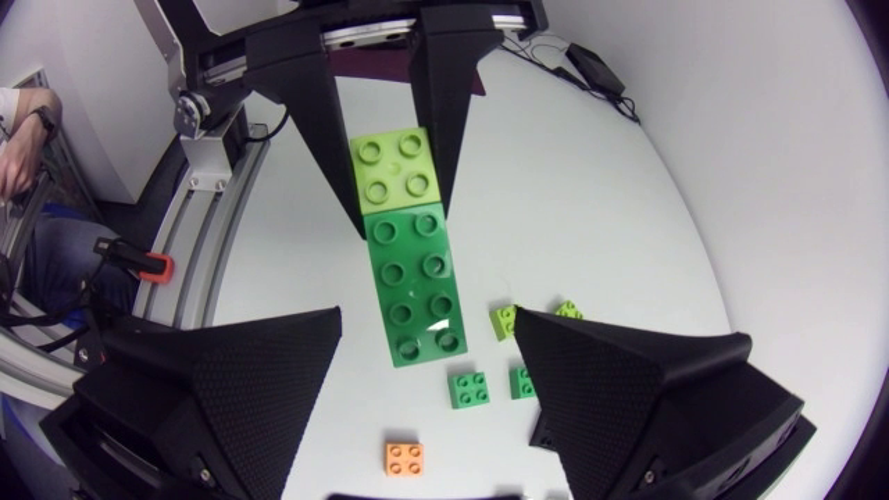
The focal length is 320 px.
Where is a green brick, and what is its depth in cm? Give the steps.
Position in the image: (410, 284)
Edge pixels: (402, 208), (428, 360)
Span in pixels = sqrt((428 - 402)^2 + (360 - 208)^2) = 154 px
True span: about 6.1 cm
Depth = focal length * true span / span in pixels = 320 * 6.1 / 154 = 12.7 cm
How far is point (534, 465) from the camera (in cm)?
24.5
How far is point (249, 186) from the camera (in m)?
0.33
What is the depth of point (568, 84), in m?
0.74
